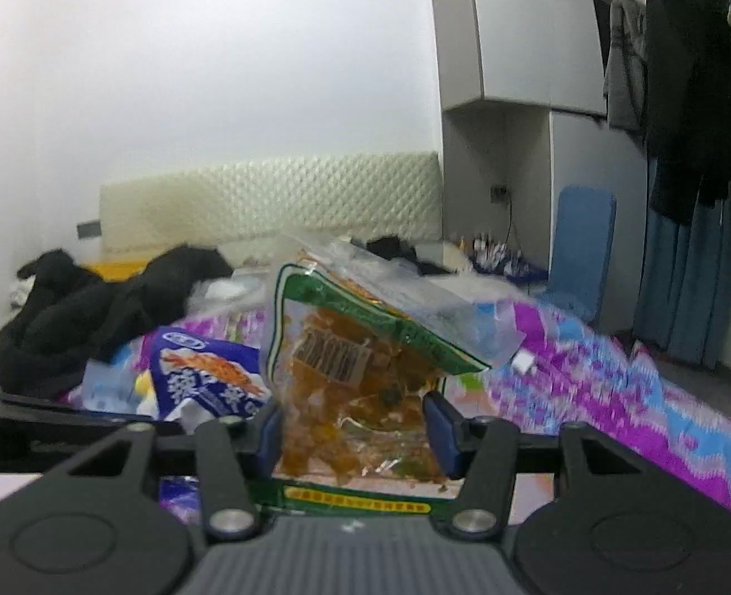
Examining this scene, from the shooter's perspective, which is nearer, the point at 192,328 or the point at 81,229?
the point at 192,328

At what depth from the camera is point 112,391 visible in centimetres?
67.7

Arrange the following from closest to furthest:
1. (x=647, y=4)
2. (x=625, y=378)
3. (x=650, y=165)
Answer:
(x=625, y=378), (x=647, y=4), (x=650, y=165)

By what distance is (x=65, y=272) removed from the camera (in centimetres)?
106.5

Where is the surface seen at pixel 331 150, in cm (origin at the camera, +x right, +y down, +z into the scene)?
(-17.7, -78.5, 210.5)

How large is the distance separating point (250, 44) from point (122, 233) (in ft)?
4.045

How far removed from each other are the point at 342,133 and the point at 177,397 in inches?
81.64

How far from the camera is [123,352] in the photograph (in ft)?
2.679

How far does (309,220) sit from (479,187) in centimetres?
96.7

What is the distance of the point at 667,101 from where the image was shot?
911mm

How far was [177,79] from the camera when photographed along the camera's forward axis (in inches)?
73.22

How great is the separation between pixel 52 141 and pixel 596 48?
3063mm

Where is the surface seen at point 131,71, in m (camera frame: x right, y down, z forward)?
(-1.298, -1.269, 1.791)

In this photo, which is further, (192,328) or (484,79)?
(484,79)

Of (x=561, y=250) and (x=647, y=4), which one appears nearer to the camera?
(x=647, y=4)

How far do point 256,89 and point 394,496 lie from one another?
225.8cm

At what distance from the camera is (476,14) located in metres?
1.517

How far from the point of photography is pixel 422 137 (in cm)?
217.2

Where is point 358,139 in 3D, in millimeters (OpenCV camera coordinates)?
(-35, -849, 2115)

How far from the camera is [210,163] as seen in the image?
6.593 ft

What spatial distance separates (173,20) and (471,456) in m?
2.564

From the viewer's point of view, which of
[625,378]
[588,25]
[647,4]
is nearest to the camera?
[625,378]

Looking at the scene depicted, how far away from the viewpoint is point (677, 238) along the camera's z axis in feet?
5.921
